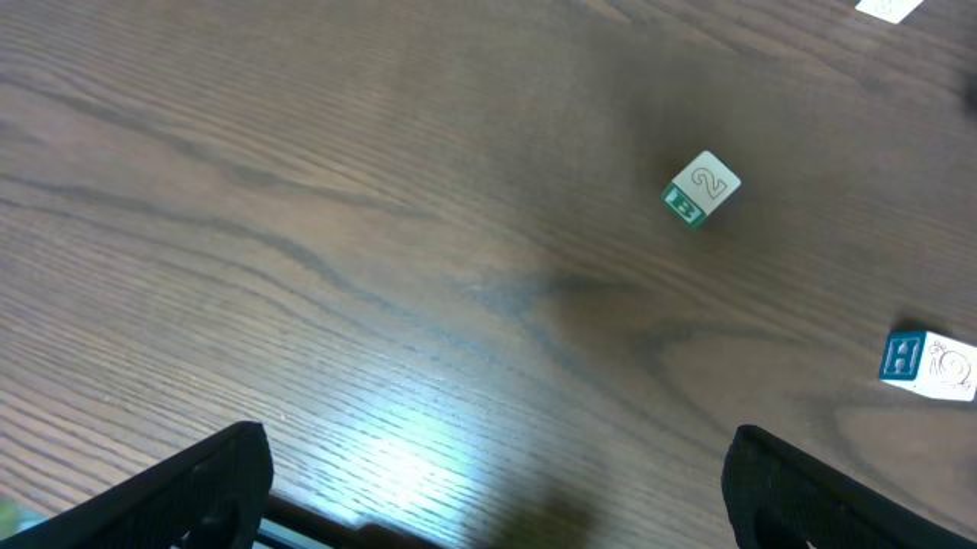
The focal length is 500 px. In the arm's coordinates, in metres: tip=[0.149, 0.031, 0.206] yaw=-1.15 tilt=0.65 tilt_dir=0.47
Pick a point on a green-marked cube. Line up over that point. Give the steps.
Green-marked cube: at (701, 189)
Going straight down, the gripper lands at: (503, 396)
Gap right in the image ≈ 0.118 m
Gap up in the image ≈ 0.122 m
Image right, in the arm's axes = (cos(yaw), sin(yaw)) = (cos(-1.15), sin(-1.15)) = (0.408, -0.913)
Image up, in the arm's axes = (-sin(yaw), cos(yaw)) = (0.913, 0.408)
Move = gap right × image right + gap up × image up = 0.118 × (0.408, -0.913) + 0.122 × (0.913, 0.408) = (0.160, -0.058) m
New position = tip + move = (0.149, 0.031) + (0.160, -0.058) = (0.309, -0.027) m
Distance to move = √(0.160² + (-0.058)²) = 0.170 m
Already lined up (within 0.02 m)? 0.170 ≥ 0.02, so no
